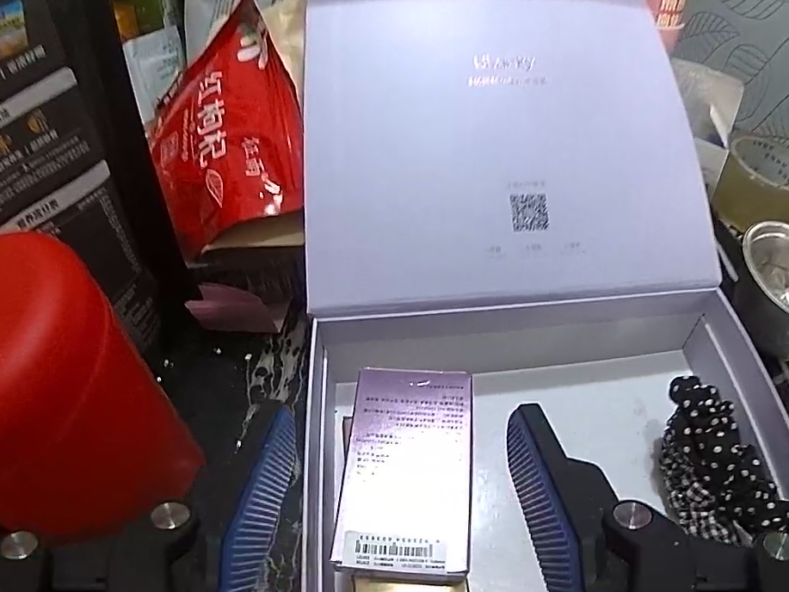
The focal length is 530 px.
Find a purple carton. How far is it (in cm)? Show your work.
Location: (411, 469)
Edges: (343, 471), (472, 477)
Size in pixels = sqrt((472 - 343)^2 + (477 - 471)^2) = 129 px
Actual size: about 5.0 cm
Distance from the camera = focal length * actual size / size in pixels = 530 * 5.0 / 129 = 20.5 cm
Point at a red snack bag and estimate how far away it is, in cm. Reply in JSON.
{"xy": [235, 125], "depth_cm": 27.4}
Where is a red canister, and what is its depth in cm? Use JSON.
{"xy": [28, 383], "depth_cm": 12.4}
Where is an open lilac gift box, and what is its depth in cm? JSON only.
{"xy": [734, 374], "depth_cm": 23.6}
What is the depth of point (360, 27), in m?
0.278
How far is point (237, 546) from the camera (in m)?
0.074
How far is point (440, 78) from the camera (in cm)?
27.1
